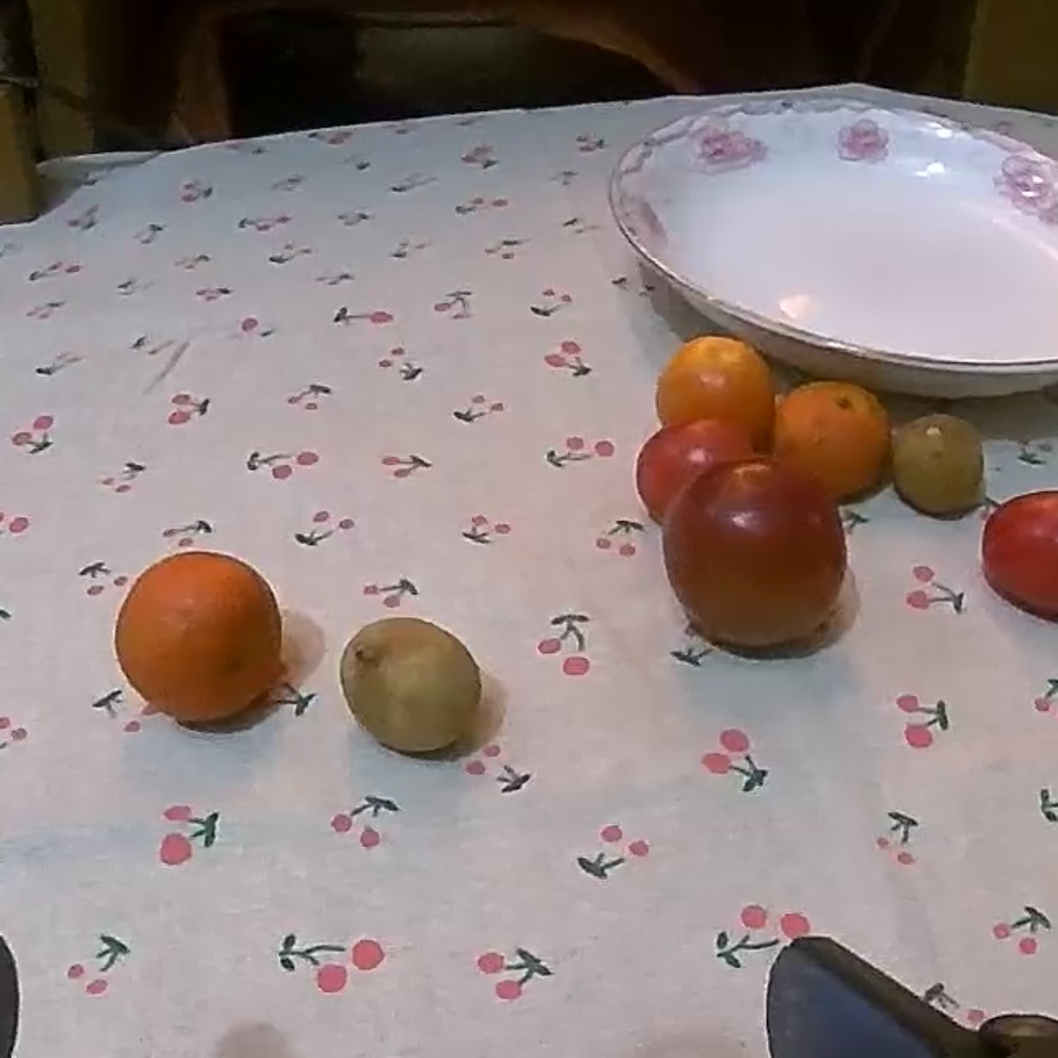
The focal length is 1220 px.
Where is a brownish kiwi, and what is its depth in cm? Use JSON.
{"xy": [408, 685], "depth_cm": 23.6}
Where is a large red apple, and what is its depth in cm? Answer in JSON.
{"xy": [757, 554], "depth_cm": 24.2}
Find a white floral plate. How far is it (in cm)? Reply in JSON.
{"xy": [891, 248], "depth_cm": 36.9}
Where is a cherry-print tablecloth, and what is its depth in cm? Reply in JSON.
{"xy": [225, 379], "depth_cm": 35.0}
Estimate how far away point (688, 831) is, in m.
0.23
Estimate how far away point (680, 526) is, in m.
0.25
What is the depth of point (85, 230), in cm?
43.4
